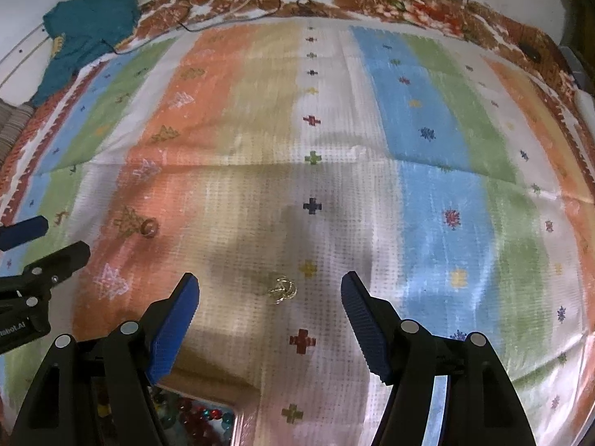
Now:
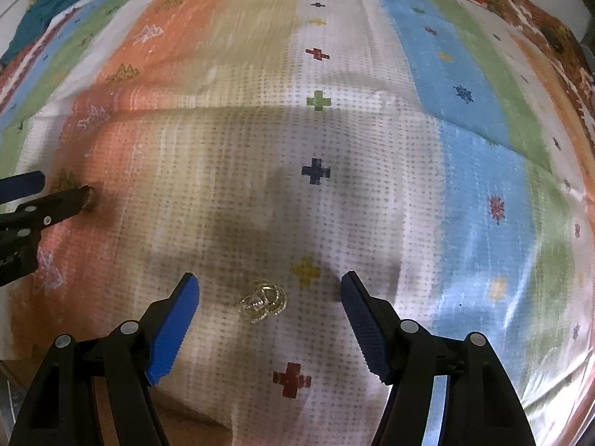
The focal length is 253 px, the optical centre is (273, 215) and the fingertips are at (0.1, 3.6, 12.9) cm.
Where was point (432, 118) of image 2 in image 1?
[393, 160]
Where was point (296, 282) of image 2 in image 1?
[302, 276]
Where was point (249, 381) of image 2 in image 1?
[273, 347]
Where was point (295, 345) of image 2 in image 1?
[304, 317]
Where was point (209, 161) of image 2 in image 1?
[242, 203]
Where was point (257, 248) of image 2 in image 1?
[277, 257]
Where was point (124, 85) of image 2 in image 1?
[169, 144]
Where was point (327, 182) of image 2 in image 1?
[319, 212]
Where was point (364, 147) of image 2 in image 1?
[344, 187]
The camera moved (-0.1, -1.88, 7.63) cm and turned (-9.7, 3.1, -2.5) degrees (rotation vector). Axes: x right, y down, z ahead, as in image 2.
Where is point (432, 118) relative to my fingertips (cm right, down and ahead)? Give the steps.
In image 1: (393, 160)
Lens distortion: too large to triangulate
Depth ≈ 14.0 cm
Right of the camera ≈ 11.0 cm
Down from the camera ≈ -6.8 cm
Offset = (right, down, depth) - fingertips = (11.0, -6.8, 14.0) - (0.1, 3.6, 12.9) = (10.9, -10.4, 1.1) cm
If I closed now, would that point be between the fingertips? no
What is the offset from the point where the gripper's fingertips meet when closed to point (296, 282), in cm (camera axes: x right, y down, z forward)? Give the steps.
In image 1: (302, 276)
Lens distortion: small
Without the rotation = (302, 276) rotated by (9.7, -3.1, 2.5) degrees = (286, 233)
Parallax in y = 233 - 282 = -49 px
Pixels from centre = 233 - 215 = 18 px
Depth = (focal length × move down - pixels from centre × move ahead) / parallax = (253 × (-1.88) - 18 × 7.63) / (-49) = (-475.64 - 137.34) / (-49) = -612.98 / (-49) = 12.5 cm
Right of the camera = (x - centre x) × depth / focal length = (296 - 273) × 12.5 / 253 = 1.1 cm
Down from the camera = (y - centre y) × depth / focal length = (282 - 215) × 12.5 / 253 = 3.3 cm
Offset = (right, down, depth) - fingertips = (1.1, 3.3, 12.5) - (0.1, 3.6, 12.9) = (1.0, -0.3, -0.4) cm
If I closed now, would that point be between the fingertips? yes
